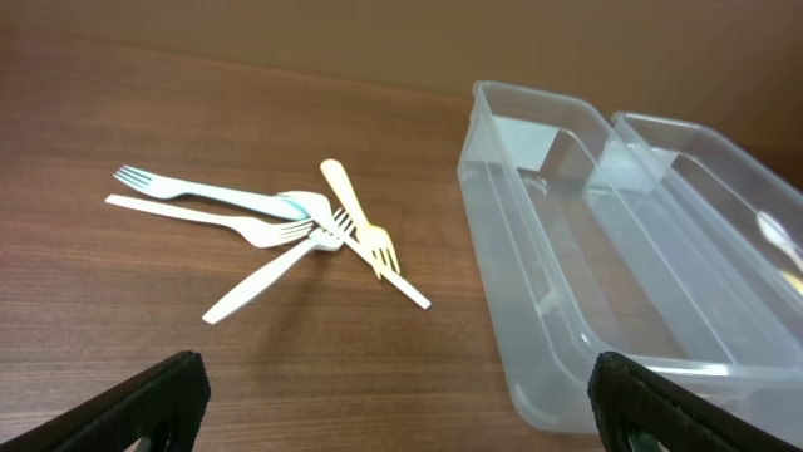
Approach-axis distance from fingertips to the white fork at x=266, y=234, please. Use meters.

Approx. 0.218 m.

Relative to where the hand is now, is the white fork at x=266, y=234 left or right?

Left.

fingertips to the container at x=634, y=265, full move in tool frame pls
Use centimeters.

Right by 22.2 cm, down by 13.1 cm, forward by 26.1 cm.

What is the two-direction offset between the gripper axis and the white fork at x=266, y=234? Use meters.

Left by 0.108 m, down by 0.076 m.

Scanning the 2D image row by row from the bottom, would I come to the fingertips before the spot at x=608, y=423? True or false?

False.

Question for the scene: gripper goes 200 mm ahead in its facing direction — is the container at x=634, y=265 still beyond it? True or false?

True.

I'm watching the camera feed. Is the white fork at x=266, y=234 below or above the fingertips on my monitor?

Above.

